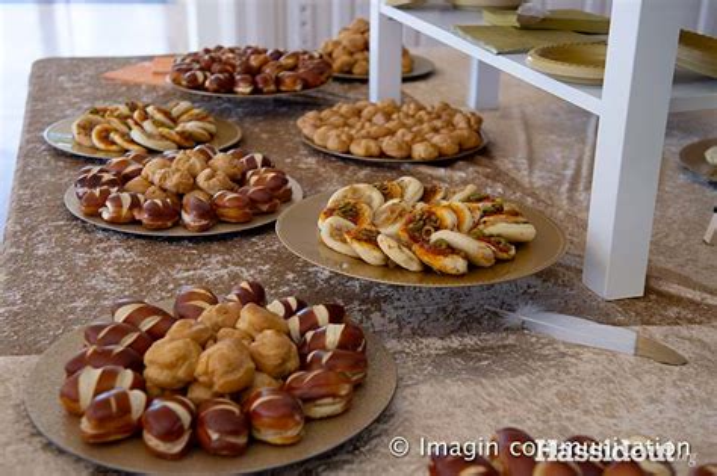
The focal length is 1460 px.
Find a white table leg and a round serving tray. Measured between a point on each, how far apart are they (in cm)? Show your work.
White table leg: at (483, 85), depth ≈ 230.9 cm
Round serving tray: at (356, 268), depth ≈ 144.6 cm
Offset across the image ≈ 33.7 cm
Depth offset = 230.9 − 144.6 = 86.3 cm
Total distance = √(offset across the image² + depth offset²) = √(33.7² + 86.3²) = 92.6 cm
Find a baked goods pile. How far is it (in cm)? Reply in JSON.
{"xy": [214, 372], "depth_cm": 121.9}
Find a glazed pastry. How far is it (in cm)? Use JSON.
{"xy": [96, 386], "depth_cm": 121.5}
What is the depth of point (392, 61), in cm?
226.9
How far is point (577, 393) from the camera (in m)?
1.326
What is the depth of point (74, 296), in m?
1.491
